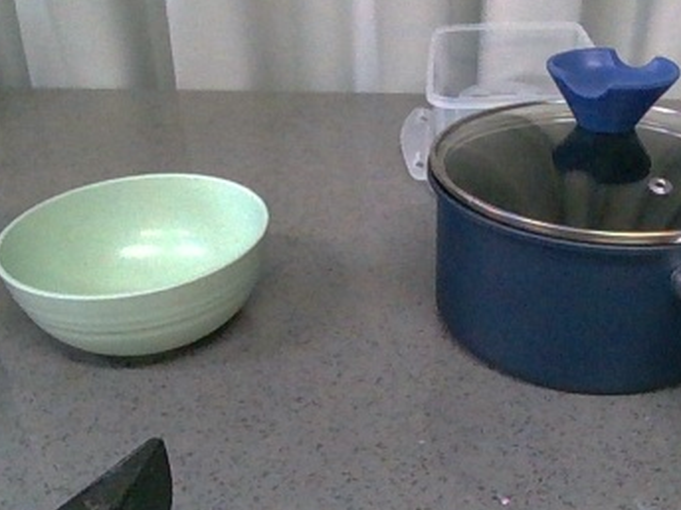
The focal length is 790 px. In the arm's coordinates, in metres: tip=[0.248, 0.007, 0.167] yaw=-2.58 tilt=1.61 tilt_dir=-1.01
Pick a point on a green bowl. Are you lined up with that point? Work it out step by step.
Green bowl: pixel (133, 257)
Spot straight below the gripper: below the picture
Offset right in the picture ≈ -0.174 m
Offset up in the picture ≈ 0.329 m
Picture right, in the arm's axes = (cos(yaw), sin(yaw)) = (cos(-2.58), sin(-2.58)) = (-0.846, -0.533)
Picture up, in the arm's axes = (-sin(yaw), cos(yaw)) = (0.533, -0.846)
Move = offset right × picture right + offset up × picture up = -0.174 × (-0.846, -0.533) + 0.329 × (0.533, -0.846) = (0.323, -0.186) m
Goal = tip + move = (0.248, 0.007) + (0.323, -0.186) = (0.571, -0.179) m
Length of the move = √(0.323² + (-0.186)²) = 0.373 m
Lined up (within 0.02 m)? 0.373 ≥ 0.02, so no
